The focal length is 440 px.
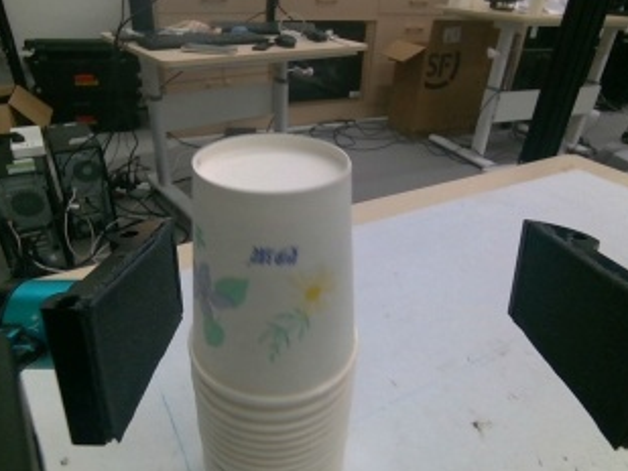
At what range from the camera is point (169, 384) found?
0.296 m

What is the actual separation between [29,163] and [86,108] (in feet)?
4.439

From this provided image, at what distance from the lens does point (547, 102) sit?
4.482ft

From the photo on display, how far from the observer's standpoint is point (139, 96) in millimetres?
2530

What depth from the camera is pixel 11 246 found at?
125.4 cm

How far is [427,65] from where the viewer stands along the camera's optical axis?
99.07 inches

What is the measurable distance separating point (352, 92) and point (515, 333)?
281.6 cm

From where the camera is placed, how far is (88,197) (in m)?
1.514

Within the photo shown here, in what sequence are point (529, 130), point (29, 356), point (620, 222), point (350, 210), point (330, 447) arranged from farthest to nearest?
point (529, 130)
point (620, 222)
point (330, 447)
point (350, 210)
point (29, 356)

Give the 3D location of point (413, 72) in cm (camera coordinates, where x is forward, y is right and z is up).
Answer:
(259.1, 58.0, 95.6)

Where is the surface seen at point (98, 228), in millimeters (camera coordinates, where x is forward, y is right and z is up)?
(1568, -774, 25)

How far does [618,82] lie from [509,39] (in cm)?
229.6

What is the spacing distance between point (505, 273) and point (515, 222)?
11.5 cm

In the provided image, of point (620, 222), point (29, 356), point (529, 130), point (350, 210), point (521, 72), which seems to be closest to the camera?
point (29, 356)

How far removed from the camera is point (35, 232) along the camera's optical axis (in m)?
1.296

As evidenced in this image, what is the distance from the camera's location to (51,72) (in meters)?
2.301

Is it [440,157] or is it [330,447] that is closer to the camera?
[330,447]

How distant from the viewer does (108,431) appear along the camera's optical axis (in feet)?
0.227

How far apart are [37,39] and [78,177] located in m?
1.329

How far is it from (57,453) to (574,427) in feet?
1.045

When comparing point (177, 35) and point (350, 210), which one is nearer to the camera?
point (350, 210)

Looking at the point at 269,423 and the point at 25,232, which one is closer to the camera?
the point at 269,423

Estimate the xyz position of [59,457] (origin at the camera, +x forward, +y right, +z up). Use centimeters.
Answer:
(24.8, -14.6, -12.8)
